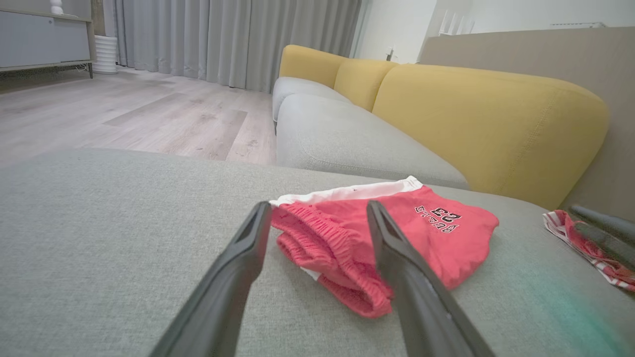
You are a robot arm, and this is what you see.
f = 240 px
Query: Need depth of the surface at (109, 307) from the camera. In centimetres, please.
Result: I'd estimate 15.6 cm.
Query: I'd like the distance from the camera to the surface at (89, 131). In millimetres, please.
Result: Roughly 1194 mm from the viewpoint.
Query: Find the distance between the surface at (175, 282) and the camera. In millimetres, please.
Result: It's 183 mm away.
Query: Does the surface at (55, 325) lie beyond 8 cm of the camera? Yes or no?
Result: Yes
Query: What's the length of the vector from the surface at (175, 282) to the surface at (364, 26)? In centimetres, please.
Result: Estimated: 345.8 cm.
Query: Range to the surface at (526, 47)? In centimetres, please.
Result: Roughly 95.7 cm.
